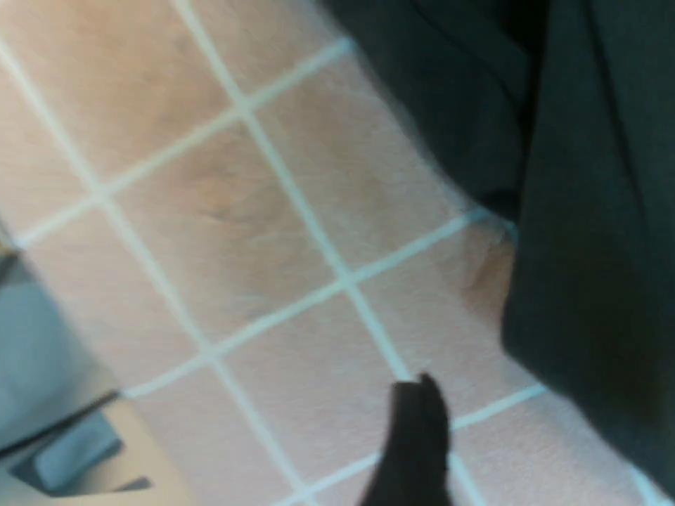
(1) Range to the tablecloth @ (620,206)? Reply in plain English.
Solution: From the lens, the tablecloth @ (620,206) is about 14.0 cm away.
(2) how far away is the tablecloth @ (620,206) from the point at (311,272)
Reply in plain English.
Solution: The actual distance between the point at (311,272) and the tablecloth @ (620,206) is close to 7.2 cm.
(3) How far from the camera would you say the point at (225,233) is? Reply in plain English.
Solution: Seen from the camera, the point at (225,233) lies at a depth of 15.7 cm.
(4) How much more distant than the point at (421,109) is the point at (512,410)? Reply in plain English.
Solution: From the camera, the point at (512,410) is more distant than the point at (421,109) by 2.4 cm.
